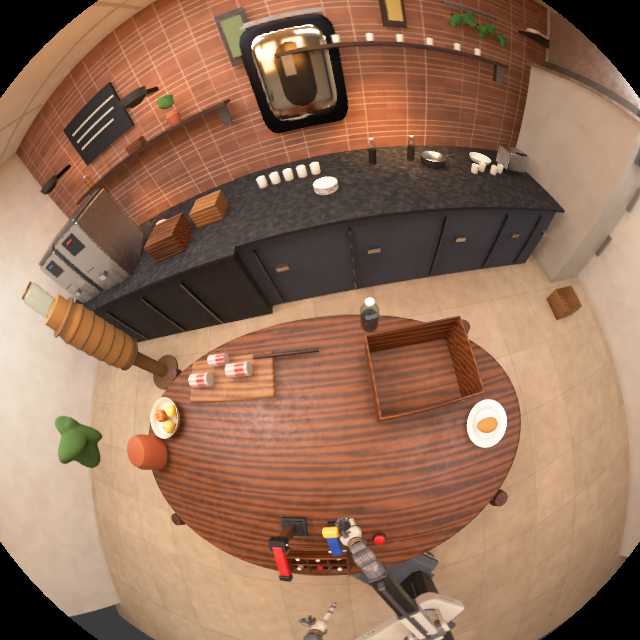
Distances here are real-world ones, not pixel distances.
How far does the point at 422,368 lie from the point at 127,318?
3.007 m

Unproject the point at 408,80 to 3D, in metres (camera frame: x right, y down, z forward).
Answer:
(0.999, -2.704, 1.509)

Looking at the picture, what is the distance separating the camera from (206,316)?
7.656 ft

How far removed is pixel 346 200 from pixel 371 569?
6.870 ft

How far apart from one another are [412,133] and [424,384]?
2.976 m

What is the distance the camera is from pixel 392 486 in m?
0.905

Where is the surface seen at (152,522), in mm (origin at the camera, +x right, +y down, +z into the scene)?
(-1963, 2373, 1489)

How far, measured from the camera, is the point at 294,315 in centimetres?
239.0

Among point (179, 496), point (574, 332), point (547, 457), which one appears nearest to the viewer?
point (179, 496)

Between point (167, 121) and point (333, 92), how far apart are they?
70.44 inches

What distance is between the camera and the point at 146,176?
2140mm

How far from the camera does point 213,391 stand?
1.272 meters

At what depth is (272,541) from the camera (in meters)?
0.649

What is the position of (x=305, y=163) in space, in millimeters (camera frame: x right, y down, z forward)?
(-151, -1627, 2062)

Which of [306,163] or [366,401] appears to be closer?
[366,401]

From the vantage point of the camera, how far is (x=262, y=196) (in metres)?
1.873

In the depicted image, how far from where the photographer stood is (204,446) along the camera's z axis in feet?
3.764

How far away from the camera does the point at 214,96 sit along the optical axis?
152.8 centimetres

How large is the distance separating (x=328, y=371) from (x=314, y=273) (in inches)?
43.79

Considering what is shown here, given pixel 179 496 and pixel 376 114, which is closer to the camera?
pixel 179 496

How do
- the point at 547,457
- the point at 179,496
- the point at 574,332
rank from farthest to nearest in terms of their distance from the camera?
1. the point at 574,332
2. the point at 547,457
3. the point at 179,496

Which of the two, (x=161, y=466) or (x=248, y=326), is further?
(x=248, y=326)

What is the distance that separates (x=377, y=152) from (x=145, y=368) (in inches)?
133.07
